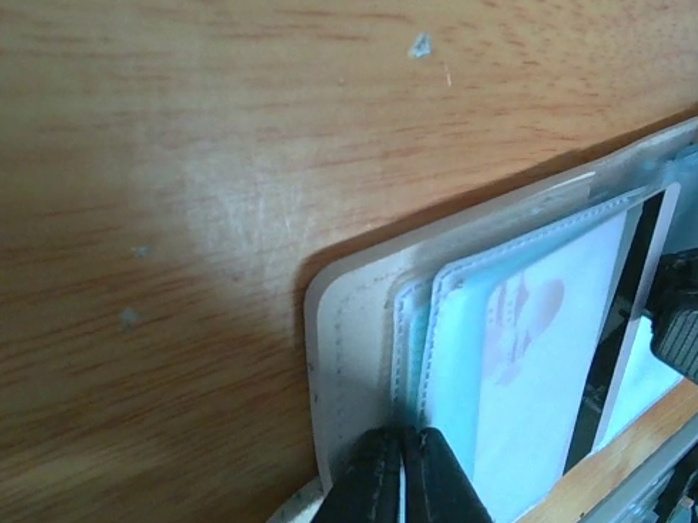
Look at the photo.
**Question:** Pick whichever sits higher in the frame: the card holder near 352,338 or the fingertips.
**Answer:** the card holder near 352,338

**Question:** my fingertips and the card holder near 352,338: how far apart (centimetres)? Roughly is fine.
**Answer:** 3 centimetres

